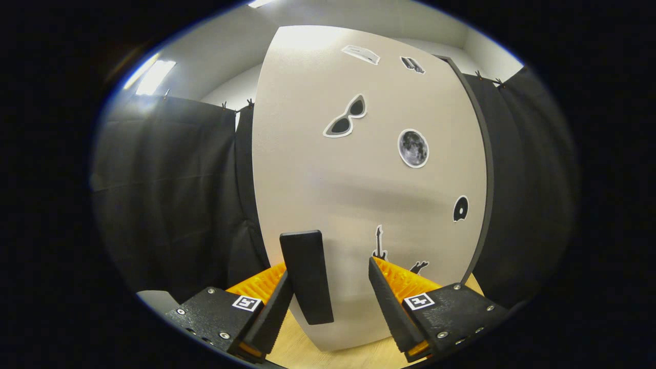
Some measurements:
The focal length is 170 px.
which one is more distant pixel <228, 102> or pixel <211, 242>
Pixel <228, 102>
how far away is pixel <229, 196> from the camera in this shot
1003 millimeters
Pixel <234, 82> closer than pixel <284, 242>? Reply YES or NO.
NO
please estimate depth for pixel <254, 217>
1052 millimeters
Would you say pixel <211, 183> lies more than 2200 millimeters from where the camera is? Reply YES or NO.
NO
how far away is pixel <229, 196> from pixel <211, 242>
388 millimeters
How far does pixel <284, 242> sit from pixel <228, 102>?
1620 millimeters
